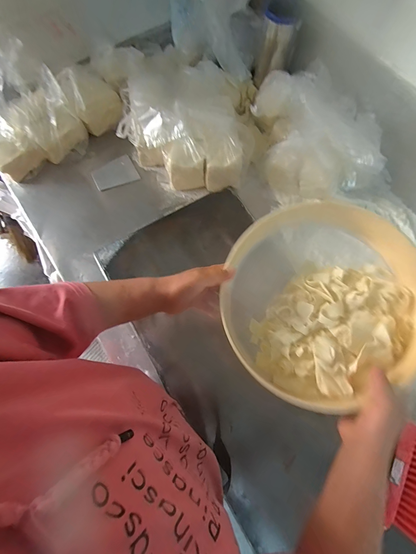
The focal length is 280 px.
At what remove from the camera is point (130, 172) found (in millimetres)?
689

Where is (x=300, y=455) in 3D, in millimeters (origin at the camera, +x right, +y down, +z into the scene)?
(169, 328, 509)

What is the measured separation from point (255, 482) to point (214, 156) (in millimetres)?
659

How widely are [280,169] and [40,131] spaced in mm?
564

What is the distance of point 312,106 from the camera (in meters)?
0.576

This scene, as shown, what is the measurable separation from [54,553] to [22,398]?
0.346 feet

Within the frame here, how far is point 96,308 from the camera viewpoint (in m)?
0.368

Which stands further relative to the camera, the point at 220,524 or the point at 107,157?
the point at 107,157

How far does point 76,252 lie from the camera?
63.2 centimetres

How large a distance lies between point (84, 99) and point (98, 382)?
673 millimetres

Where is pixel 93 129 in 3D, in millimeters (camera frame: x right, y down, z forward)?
(-291, -374, 703)

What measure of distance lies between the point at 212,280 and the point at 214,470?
0.833 feet

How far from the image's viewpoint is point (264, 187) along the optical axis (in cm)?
69.8

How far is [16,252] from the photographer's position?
1.330 m

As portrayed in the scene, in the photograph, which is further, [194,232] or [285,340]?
[194,232]

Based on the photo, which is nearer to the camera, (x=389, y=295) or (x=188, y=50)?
(x=389, y=295)

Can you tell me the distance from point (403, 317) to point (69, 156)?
793 mm

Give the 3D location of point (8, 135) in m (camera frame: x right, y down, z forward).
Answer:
(-0.441, -0.314, 0.613)

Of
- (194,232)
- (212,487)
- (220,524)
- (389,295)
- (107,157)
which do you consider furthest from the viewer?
(107,157)

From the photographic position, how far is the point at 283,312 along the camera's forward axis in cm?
44.0

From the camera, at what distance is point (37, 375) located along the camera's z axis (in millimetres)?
244

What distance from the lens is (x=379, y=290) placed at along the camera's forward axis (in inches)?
17.05

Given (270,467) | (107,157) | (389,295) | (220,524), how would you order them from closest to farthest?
(220,524)
(389,295)
(270,467)
(107,157)
